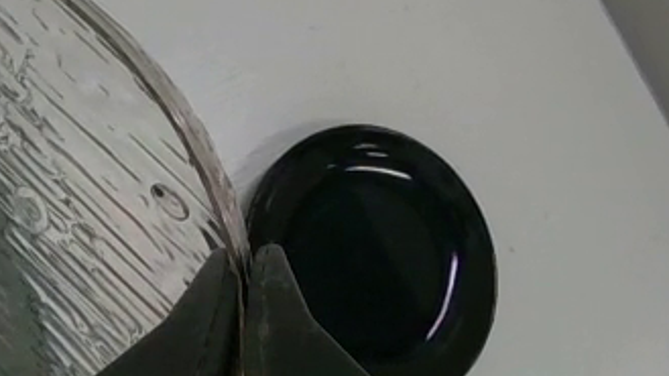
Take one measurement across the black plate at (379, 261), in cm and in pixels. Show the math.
Physical span ≈ 14.8 cm
Edge pixels: (298, 143), (478, 355)
Span in the image = √((478 − 298)² + (355 − 143)²) = 278 px
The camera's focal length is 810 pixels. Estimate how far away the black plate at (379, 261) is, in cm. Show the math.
Depth = focal length × physical span / span in the image = 810 × 14.8 / 278 = 43.1 cm
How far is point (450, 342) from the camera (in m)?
0.425
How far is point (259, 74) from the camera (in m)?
0.440
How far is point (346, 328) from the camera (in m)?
0.409
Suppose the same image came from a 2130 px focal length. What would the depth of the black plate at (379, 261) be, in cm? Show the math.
Depth = focal length × physical span / span in the image = 2130 × 14.8 / 278 = 113.4 cm
